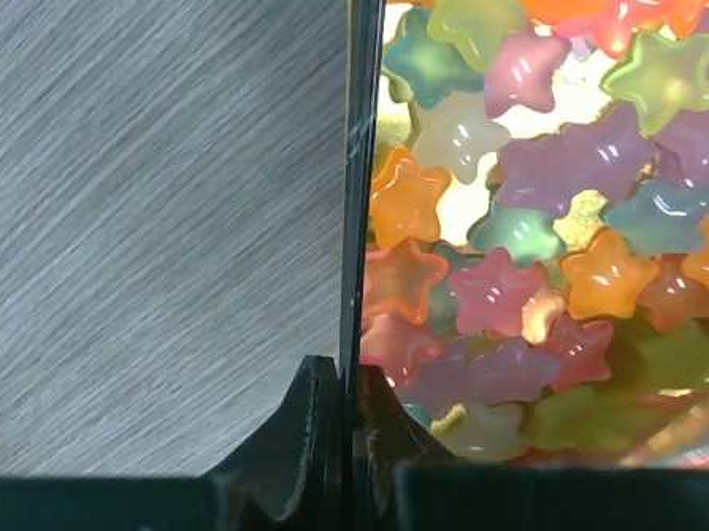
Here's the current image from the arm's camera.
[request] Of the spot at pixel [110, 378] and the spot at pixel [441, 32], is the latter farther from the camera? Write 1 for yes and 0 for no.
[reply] 0
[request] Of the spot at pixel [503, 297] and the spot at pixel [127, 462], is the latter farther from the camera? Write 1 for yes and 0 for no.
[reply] 1
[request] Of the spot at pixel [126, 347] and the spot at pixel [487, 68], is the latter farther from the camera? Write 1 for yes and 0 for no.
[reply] 0
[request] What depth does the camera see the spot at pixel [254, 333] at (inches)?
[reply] 8.1
